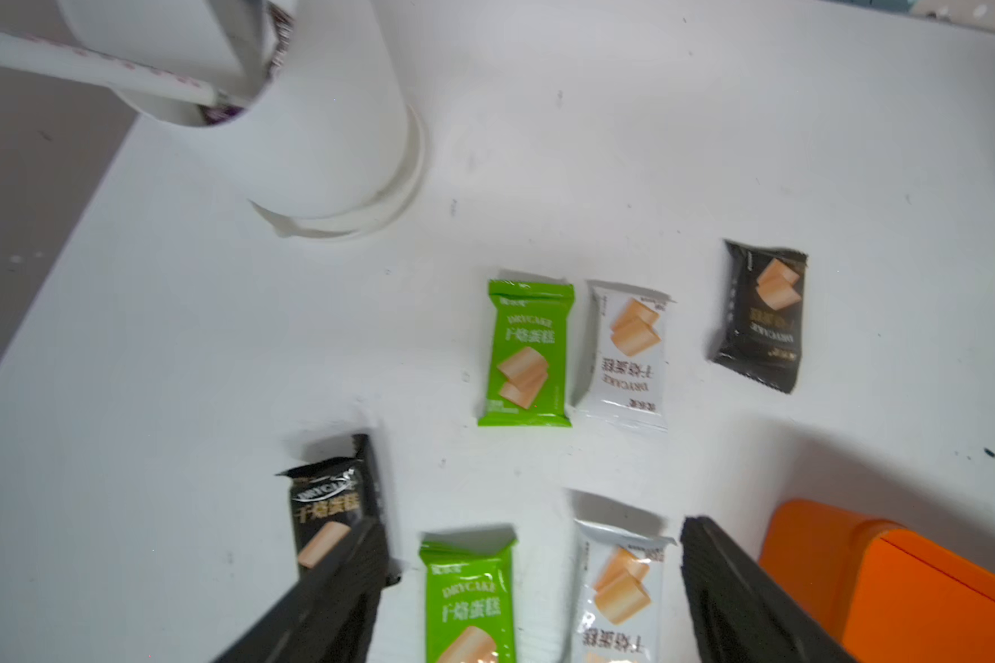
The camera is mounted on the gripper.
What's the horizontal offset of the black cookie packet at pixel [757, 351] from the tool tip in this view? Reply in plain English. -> It's 13.5 cm right.
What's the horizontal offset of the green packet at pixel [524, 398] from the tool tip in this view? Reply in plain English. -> It's 0.6 cm left.
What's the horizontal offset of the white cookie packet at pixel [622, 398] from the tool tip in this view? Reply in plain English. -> It's 5.0 cm right.
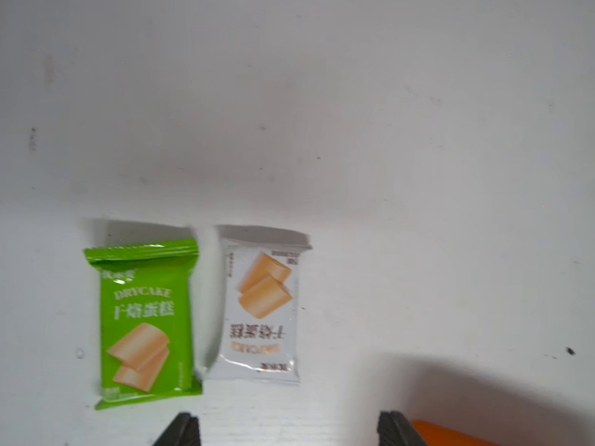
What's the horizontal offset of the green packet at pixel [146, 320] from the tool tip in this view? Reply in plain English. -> It's 7.6 cm left.
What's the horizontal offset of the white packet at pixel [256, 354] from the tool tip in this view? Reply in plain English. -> It's 2.0 cm left.
